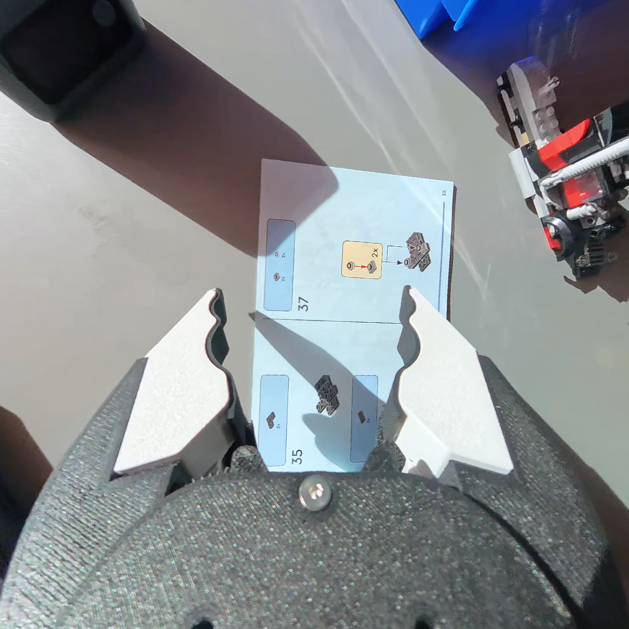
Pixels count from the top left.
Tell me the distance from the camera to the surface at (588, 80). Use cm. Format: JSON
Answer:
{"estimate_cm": 19.0}
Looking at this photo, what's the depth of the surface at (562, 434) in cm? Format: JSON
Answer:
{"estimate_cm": 19.6}
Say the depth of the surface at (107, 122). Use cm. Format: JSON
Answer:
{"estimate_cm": 14.7}
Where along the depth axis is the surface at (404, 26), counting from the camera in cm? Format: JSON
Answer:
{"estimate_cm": 17.0}
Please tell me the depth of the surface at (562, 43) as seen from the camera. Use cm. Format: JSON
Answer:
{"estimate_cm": 18.6}
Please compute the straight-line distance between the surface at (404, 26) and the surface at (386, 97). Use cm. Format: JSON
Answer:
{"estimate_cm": 4.7}
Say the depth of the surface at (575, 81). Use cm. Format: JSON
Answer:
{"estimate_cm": 18.9}
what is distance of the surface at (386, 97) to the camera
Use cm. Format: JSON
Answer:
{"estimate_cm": 16.9}
